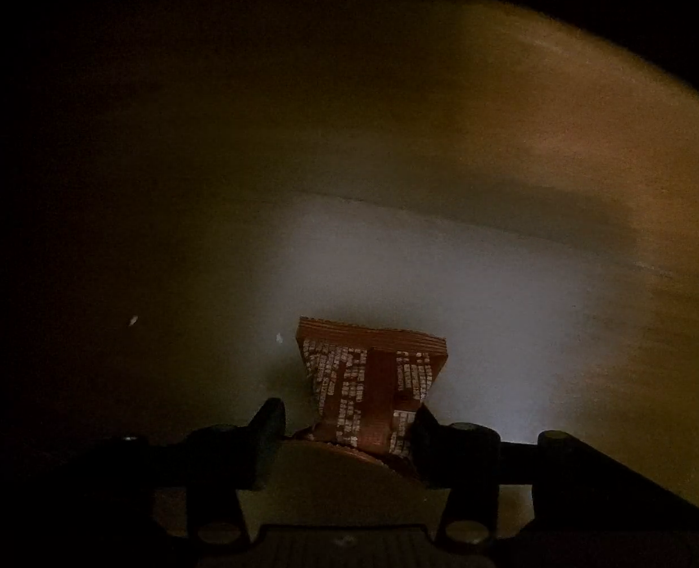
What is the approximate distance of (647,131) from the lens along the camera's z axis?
0.712ft

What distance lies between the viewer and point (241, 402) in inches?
7.35

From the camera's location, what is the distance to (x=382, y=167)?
20.5 cm

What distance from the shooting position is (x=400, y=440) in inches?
4.15

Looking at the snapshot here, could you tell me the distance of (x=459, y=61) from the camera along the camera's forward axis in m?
0.215

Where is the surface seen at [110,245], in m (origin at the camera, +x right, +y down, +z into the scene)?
(-0.125, -0.022, 0.195)

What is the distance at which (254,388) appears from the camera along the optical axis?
188mm

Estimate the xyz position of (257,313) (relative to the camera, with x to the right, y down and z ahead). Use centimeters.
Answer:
(-4.3, 1.3, 19.3)

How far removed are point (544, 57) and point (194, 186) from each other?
0.224m

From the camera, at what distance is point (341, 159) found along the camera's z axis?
20.4 centimetres

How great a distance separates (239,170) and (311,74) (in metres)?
0.068

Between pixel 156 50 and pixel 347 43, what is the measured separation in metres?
0.116

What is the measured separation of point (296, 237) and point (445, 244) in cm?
7.2

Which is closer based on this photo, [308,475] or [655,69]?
[308,475]

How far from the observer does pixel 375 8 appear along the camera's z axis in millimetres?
216

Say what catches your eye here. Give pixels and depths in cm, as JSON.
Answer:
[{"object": "crumpled brown wrapper", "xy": [371, 383], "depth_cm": 11.4}, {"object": "dim wooden floor", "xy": [546, 168], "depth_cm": 20.9}]
